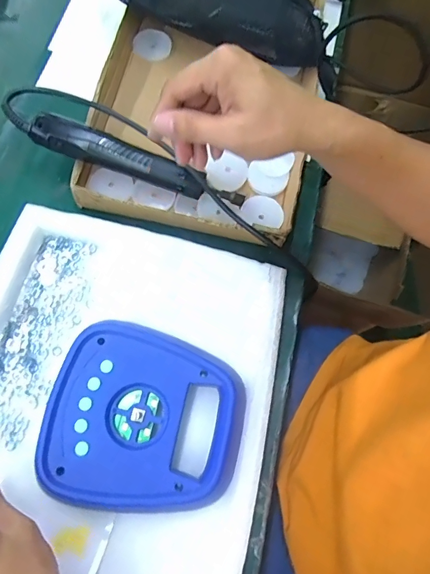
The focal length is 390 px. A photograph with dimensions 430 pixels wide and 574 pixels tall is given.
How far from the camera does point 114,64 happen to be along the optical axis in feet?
1.64

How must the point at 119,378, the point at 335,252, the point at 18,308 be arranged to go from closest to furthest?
the point at 119,378
the point at 18,308
the point at 335,252

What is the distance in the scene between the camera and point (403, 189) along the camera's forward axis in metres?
0.38

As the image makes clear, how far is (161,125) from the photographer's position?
1.105 feet

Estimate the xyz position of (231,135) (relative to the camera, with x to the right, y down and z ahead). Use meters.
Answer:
(0.013, -0.120, 0.314)

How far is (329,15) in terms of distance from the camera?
62.3cm

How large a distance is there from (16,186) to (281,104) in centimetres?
33.2

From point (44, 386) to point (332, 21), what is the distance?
2.217 feet

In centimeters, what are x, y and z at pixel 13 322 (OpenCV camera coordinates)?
(-20.4, 3.6, 39.9)

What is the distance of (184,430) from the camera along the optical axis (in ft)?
1.30

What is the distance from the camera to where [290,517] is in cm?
49.4

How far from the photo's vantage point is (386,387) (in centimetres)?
41.5

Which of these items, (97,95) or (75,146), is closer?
(75,146)

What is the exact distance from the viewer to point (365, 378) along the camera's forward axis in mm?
462

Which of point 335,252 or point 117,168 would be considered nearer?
point 117,168

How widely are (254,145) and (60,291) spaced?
247mm

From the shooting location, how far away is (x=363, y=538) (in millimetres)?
408

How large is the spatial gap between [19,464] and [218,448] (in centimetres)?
18.3

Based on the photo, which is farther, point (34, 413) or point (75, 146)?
point (75, 146)

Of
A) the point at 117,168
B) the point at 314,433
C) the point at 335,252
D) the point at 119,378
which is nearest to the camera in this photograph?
the point at 119,378

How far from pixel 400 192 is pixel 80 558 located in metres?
0.45

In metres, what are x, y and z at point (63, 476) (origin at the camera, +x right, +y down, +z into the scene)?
(-0.127, 0.159, 0.331)

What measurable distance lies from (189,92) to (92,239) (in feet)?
0.61
